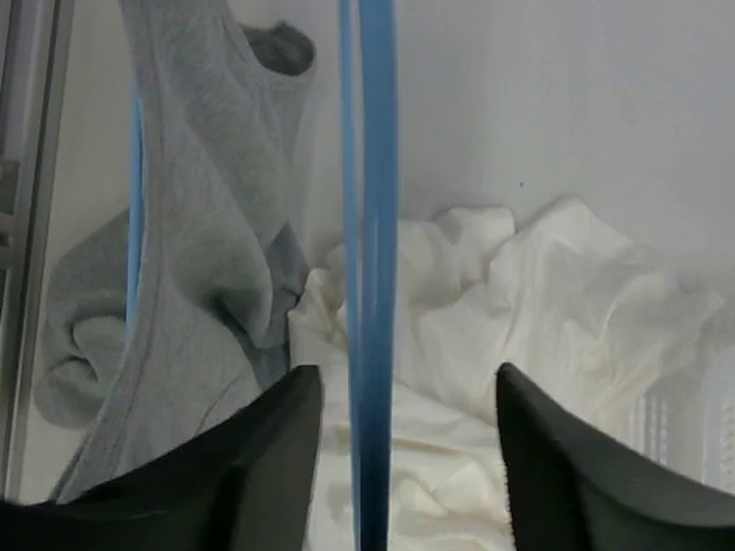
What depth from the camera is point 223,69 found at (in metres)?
0.25

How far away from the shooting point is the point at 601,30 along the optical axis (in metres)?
0.49

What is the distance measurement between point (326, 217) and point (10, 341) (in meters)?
0.25

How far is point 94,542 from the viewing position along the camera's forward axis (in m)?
0.05

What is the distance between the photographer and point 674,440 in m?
0.44

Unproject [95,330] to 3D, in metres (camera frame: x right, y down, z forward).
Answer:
(-0.190, 0.039, 0.435)

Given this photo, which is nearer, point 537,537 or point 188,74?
point 537,537

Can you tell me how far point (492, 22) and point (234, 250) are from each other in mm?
327

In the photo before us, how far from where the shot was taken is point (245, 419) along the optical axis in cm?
10.9

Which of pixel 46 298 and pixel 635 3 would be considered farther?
pixel 635 3

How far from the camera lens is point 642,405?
1.479 feet

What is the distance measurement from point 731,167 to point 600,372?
20.1 centimetres

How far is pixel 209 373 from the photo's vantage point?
0.26 m

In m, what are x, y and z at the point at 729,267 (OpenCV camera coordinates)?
(0.282, -0.006, 0.458)

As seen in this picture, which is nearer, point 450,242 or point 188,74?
point 188,74

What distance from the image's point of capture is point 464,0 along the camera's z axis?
1.624ft

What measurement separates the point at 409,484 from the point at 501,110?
0.29 metres

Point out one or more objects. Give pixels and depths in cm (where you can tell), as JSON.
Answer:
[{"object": "grey garment", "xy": [205, 191], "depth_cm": 23.7}, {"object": "hanger", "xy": [369, 159]}]
